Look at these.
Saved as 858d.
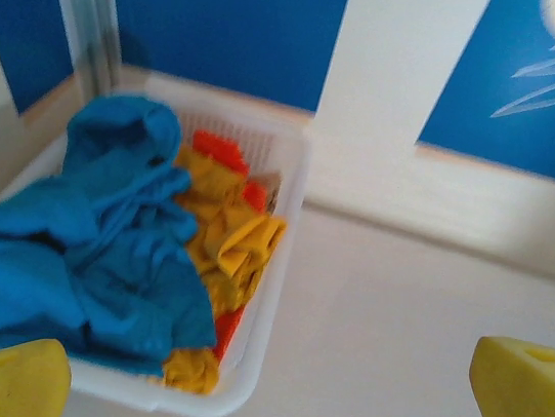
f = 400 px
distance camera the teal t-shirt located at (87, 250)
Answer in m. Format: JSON {"value_m": 0.330}
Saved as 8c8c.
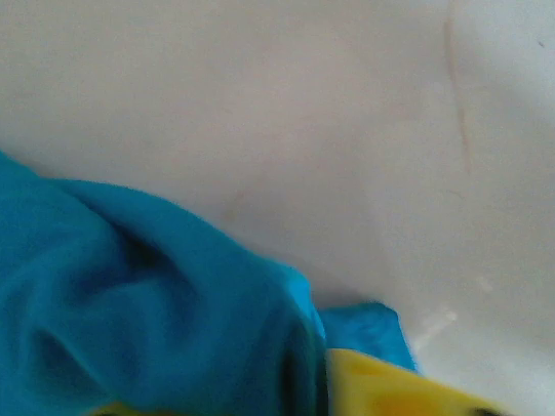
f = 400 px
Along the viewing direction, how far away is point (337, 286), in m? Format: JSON {"value_m": 0.164}
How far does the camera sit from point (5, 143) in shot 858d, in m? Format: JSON {"value_m": 0.388}
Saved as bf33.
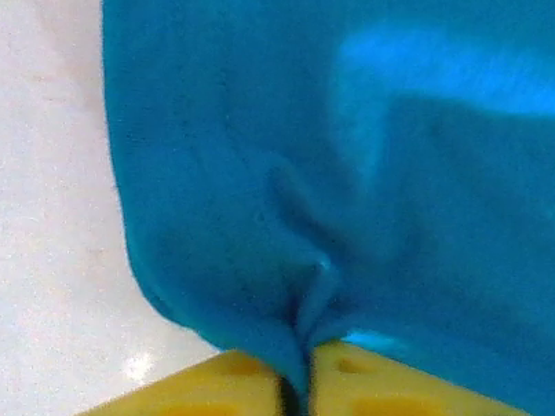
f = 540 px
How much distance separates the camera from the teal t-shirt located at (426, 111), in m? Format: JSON {"value_m": 0.095}
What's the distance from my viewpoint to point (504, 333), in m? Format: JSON {"value_m": 0.107}
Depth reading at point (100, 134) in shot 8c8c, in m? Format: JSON {"value_m": 0.158}
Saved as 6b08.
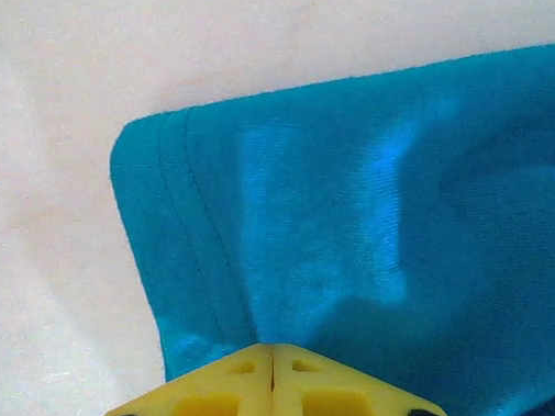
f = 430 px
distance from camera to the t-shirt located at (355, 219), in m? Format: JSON {"value_m": 0.085}
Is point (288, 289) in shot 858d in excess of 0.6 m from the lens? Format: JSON {"value": false}
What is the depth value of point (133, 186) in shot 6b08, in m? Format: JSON {"value_m": 0.101}
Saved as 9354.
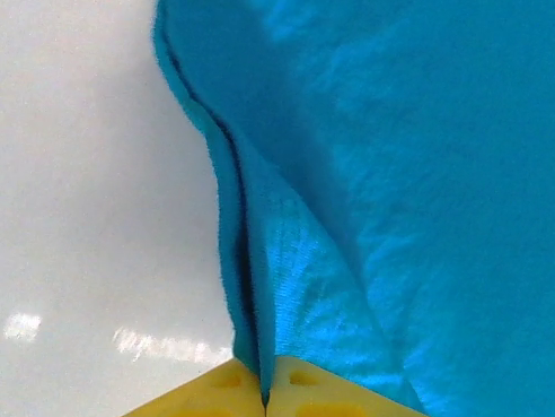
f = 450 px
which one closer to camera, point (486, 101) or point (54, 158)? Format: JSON {"value": "point (54, 158)"}
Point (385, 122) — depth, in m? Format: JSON {"value_m": 0.126}
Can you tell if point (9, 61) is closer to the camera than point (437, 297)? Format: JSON {"value": true}
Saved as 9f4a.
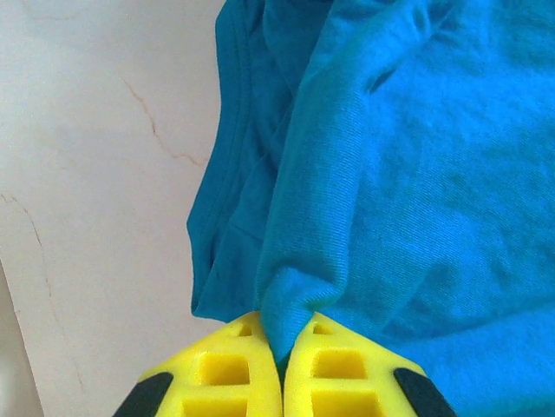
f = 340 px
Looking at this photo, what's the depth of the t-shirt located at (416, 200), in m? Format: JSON {"value_m": 0.122}
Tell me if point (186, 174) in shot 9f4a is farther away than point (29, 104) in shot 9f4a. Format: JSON {"value": false}
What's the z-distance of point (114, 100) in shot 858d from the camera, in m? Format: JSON {"value_m": 0.387}
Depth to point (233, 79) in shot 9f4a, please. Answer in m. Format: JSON {"value_m": 0.199}
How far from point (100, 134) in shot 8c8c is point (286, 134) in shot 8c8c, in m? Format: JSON {"value_m": 0.073}
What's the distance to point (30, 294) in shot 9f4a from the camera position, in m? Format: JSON {"value_m": 0.330}
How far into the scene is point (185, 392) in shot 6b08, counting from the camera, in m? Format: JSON {"value_m": 0.071}
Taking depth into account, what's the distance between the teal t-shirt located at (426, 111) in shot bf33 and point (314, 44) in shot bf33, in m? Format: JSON {"value_m": 0.023}
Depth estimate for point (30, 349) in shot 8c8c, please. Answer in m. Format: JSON {"value_m": 0.097}
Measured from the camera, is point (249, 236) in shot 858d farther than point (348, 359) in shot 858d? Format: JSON {"value": false}
